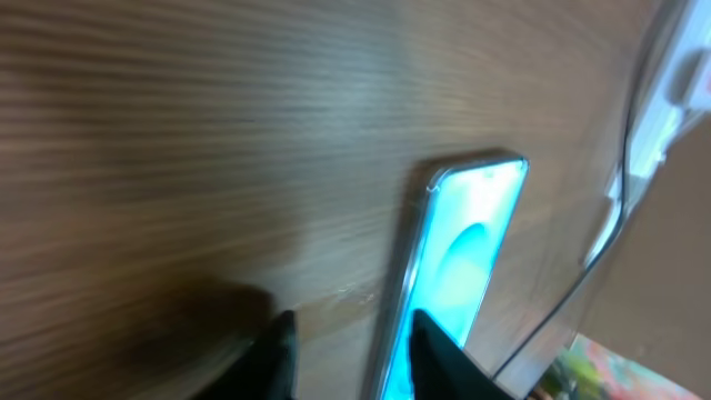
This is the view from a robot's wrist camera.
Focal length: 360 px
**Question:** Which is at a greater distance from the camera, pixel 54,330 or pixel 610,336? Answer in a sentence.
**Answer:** Comparing pixel 54,330 with pixel 610,336, the object at greater depth is pixel 610,336.

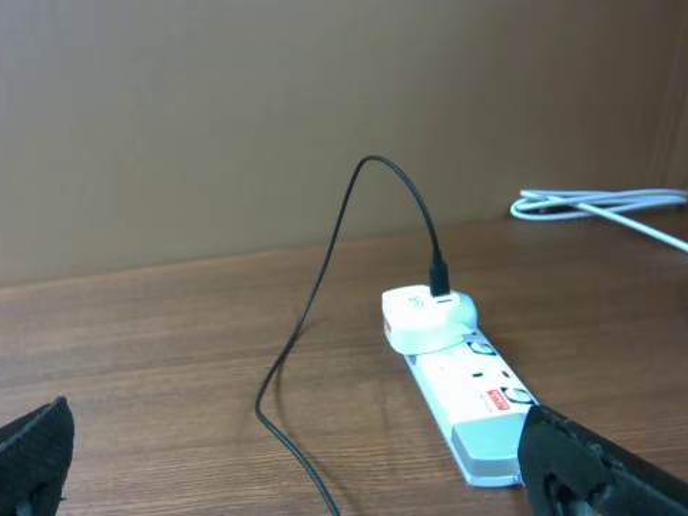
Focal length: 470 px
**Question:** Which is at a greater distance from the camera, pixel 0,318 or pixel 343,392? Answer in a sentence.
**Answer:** Comparing pixel 0,318 with pixel 343,392, the object at greater depth is pixel 0,318.

